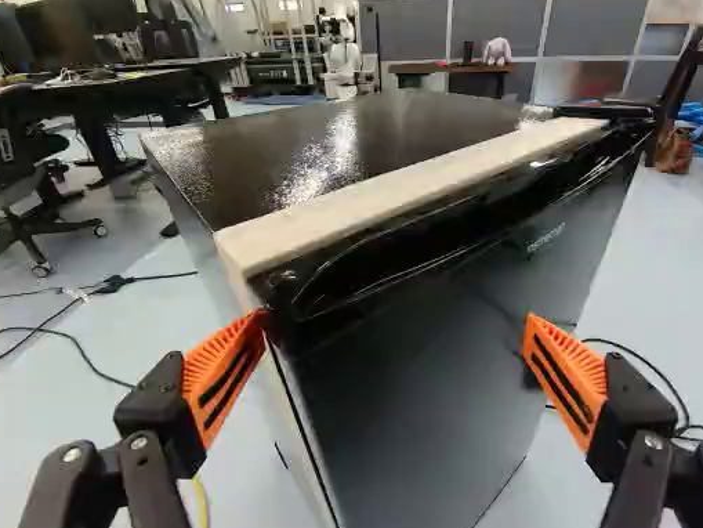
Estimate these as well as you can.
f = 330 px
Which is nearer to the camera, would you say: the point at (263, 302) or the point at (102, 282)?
The point at (263, 302), it seems.

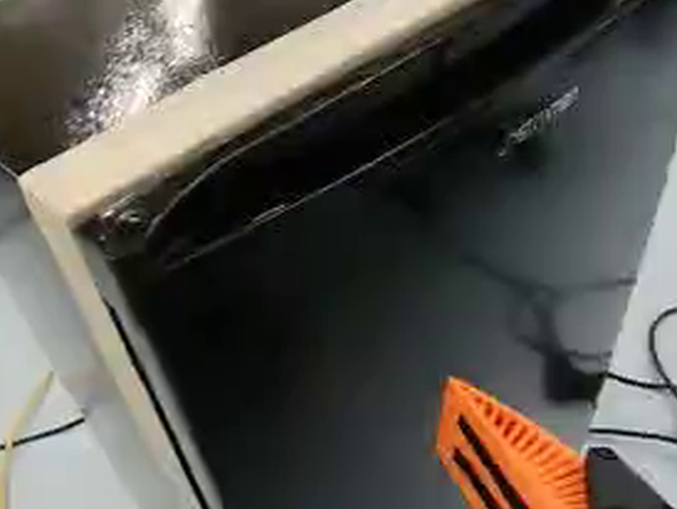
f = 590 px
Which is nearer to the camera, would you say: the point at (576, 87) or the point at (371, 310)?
The point at (371, 310), it seems.

